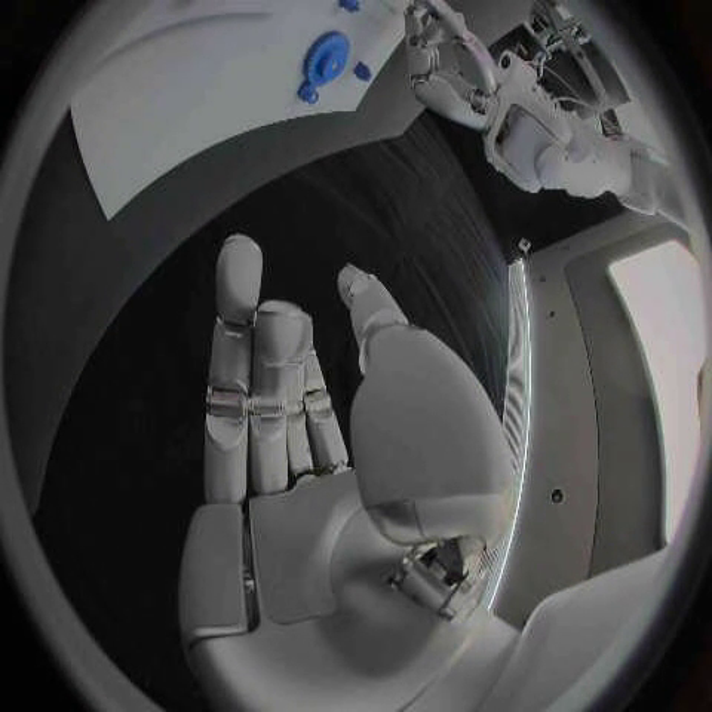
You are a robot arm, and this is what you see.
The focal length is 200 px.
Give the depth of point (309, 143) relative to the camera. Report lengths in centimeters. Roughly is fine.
About 27 centimeters.
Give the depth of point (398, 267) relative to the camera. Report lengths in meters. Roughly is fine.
About 0.92 meters.
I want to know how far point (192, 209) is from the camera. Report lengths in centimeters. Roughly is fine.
About 18 centimeters.
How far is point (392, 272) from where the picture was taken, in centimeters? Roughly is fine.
About 89 centimeters.
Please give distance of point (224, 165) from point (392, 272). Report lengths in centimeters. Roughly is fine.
About 81 centimeters.
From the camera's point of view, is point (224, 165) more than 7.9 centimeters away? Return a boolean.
True
